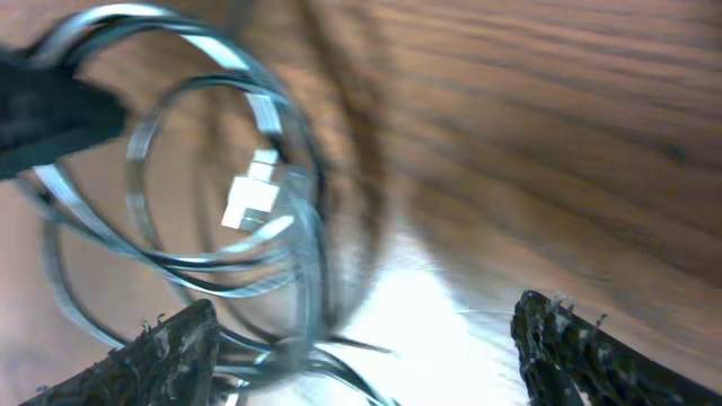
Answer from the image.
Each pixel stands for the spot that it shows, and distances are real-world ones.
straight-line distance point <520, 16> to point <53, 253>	33.5 cm
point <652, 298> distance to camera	11.8 cm
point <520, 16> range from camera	13.8 cm
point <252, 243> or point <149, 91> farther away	Point <149, 91>
